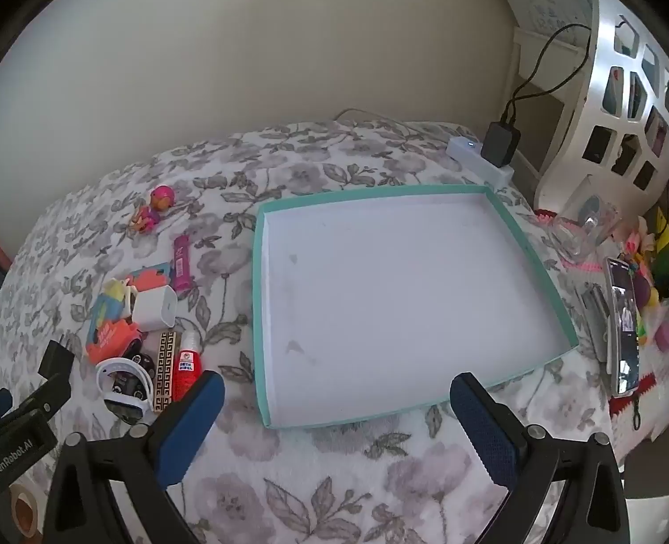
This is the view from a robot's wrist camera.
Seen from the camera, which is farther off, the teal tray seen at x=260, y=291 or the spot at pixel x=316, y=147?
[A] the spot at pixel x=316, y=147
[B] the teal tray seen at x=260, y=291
A
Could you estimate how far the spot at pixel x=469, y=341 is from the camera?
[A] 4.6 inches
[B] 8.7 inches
B
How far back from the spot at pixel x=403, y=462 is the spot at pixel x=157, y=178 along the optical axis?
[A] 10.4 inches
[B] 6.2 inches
A
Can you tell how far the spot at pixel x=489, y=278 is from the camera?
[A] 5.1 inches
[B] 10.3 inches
B
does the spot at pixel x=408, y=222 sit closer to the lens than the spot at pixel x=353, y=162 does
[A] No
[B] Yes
B
